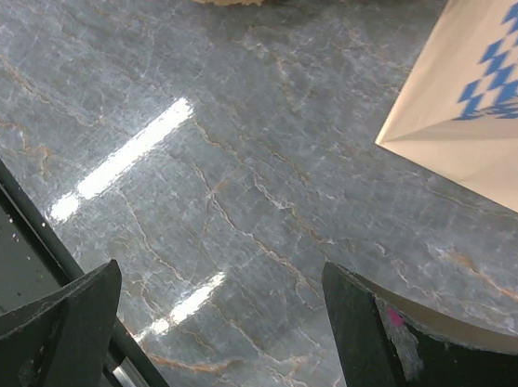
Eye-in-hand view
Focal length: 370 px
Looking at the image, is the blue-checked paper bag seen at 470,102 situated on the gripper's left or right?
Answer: right
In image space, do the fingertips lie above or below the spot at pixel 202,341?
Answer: above
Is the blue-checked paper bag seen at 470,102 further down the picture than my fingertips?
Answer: no
